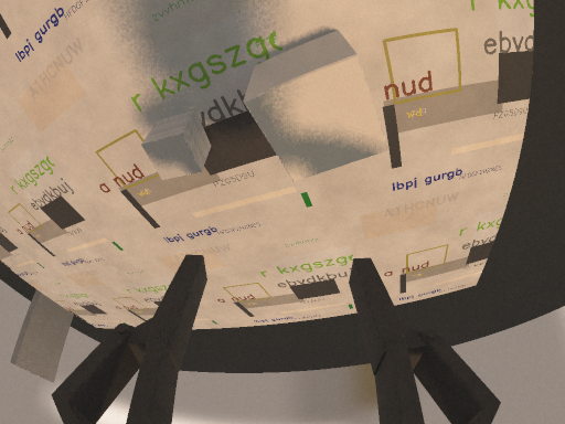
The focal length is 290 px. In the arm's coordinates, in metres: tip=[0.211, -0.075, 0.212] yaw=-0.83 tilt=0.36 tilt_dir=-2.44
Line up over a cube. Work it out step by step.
Cube: pixel (316, 107)
Spot straight below the gripper: (282, 143)
Offset right in the image: about 0.017 m
Offset up in the image: about 0.063 m
Image right, in the arm's axes = (cos(yaw), sin(yaw)) = (cos(-0.83), sin(-0.83)) = (0.675, -0.738)
Image up, in the arm's axes = (-sin(yaw), cos(yaw)) = (0.738, 0.675)
Move = offset right * image right + offset up * image up = 0.017 * (0.675, -0.738) + 0.063 * (0.738, 0.675) = (0.058, 0.030) m
New position = tip + move = (0.211, -0.075) + (0.058, 0.030) = (0.269, -0.045) m
Length of the move = sqrt(0.058^2 + 0.030^2) = 0.065 m
Already lined up (within 0.02 m)? 0.065 >= 0.02, so no
